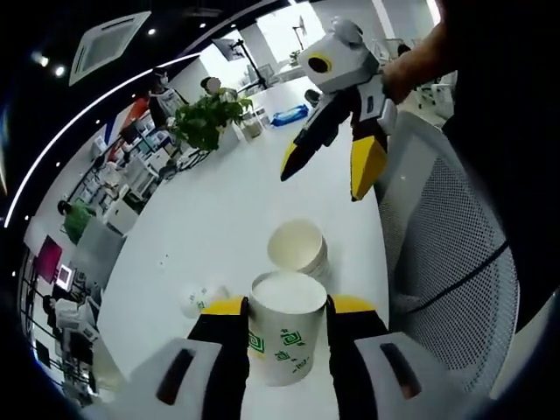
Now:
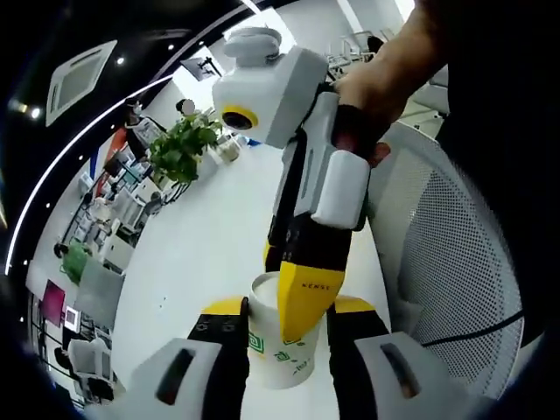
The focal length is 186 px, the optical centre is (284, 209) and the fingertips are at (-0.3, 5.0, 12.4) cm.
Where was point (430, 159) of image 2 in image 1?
[437, 146]
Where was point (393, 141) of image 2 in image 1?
[405, 128]
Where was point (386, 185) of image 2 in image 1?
[396, 170]
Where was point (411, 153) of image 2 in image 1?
[420, 140]
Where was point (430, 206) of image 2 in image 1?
[434, 191]
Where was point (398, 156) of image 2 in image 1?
[408, 143]
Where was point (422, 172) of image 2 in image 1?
[429, 158]
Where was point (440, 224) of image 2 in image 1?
[442, 207]
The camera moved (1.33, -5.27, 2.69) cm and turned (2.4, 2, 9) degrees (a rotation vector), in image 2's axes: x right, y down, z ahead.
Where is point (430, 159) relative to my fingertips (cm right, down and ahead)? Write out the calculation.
Match in image 1: (437, 146)
Lens distortion: too large to triangulate
Estimated depth ~ 17.8 cm
Right of the camera ~ 19.0 cm
Down from the camera ~ -6.5 cm
From the fingertips = (right, down, depth) - fingertips = (19.0, -6.5, 17.8) - (-0.3, 5.0, 12.4) = (19.3, -11.5, 5.4) cm
Is that point where the fingertips would close? no
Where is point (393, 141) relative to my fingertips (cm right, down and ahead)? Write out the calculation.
Match in image 1: (405, 128)
Lens distortion: too large to triangulate
Estimated depth ~ 23.8 cm
Right of the camera ~ 16.9 cm
Down from the camera ~ -10.6 cm
From the fingertips = (right, down, depth) - fingertips = (16.9, -10.6, 23.8) - (-0.3, 5.0, 12.4) = (17.2, -15.6, 11.4) cm
Is that point where the fingertips would close? no
